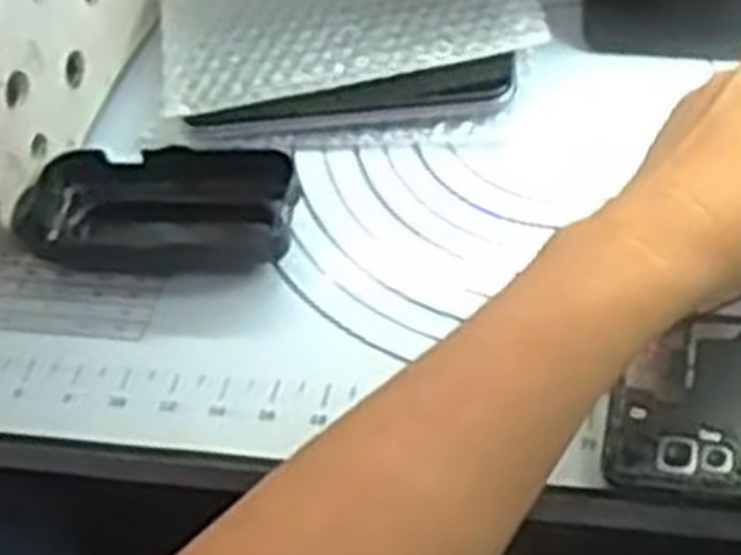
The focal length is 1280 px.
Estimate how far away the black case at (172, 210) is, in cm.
54.1
